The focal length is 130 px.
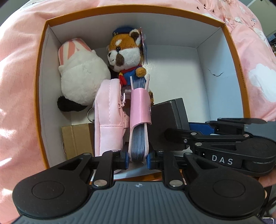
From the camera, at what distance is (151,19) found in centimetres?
16.2

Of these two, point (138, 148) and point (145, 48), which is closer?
point (138, 148)

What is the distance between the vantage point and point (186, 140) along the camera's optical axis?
14.5 cm

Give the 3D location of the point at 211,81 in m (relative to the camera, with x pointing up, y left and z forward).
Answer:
(0.074, -0.159, 0.241)

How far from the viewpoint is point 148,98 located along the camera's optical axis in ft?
0.525

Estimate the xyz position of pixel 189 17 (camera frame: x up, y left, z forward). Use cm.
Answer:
(16.1, -8.4, 15.5)

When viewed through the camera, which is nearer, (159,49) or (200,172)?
(200,172)

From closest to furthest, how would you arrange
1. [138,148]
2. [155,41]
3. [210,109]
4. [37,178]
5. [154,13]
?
[37,178] → [138,148] → [154,13] → [155,41] → [210,109]

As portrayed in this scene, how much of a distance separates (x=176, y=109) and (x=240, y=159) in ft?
0.376

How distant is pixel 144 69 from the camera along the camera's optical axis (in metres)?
0.177

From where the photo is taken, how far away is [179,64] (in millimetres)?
256

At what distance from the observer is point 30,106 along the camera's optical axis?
123 millimetres

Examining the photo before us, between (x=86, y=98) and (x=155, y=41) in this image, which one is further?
(x=155, y=41)

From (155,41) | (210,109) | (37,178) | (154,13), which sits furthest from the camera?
(210,109)

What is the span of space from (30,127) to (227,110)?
12.74 inches

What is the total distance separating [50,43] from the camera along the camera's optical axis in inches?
5.20

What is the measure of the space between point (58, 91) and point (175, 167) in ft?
0.613

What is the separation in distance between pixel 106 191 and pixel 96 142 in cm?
9.0

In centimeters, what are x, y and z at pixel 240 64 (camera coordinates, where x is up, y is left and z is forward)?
(8.7, -17.3, 15.3)

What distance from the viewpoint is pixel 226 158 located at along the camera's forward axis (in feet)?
0.289

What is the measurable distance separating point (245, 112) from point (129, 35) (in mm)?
227

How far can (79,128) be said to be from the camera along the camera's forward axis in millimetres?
164

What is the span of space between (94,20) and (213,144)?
8.61 inches
